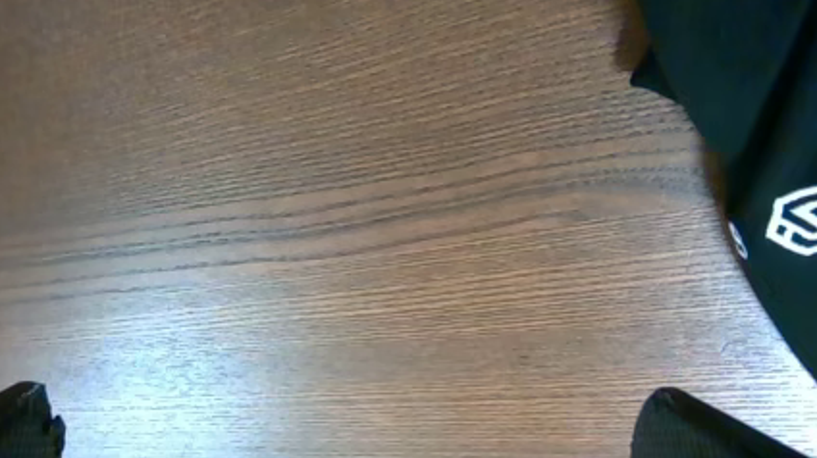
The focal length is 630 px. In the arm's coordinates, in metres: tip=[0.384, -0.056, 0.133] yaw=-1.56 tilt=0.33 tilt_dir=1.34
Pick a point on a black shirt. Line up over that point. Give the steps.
Black shirt: pixel (814, 18)
Where the gripper would land: (473, 156)
Gap right in the picture ≈ 0.084 m
Gap up in the picture ≈ 0.052 m
Picture right, in the arm's axes = (cos(yaw), sin(yaw)) = (cos(-1.56), sin(-1.56)) = (0.011, -1.000)
Picture up, in the arm's axes = (-sin(yaw), cos(yaw)) = (1.000, 0.011)
Move = gap right × picture right + gap up × picture up = 0.084 × (0.011, -1.000) + 0.052 × (1.000, 0.011) = (0.053, -0.083) m
Goal = tip + move = (0.384, -0.056) + (0.053, -0.083) = (0.437, -0.139) m
Length of the move = √(0.053² + (-0.083)²) = 0.098 m
Lined up before moving (within 0.02 m)? 0.098 ≥ 0.02, so no
